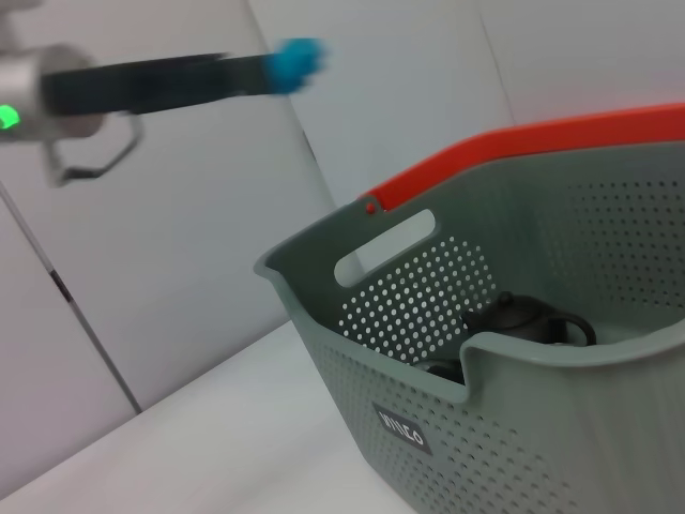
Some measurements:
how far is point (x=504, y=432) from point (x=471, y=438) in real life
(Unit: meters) 0.034 meters
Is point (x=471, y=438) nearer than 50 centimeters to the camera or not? yes
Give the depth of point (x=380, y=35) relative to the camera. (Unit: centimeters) 67.9 centimeters
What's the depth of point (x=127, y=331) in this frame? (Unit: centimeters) 86.0 centimeters
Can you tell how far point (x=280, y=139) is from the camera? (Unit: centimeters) 91.1 centimeters
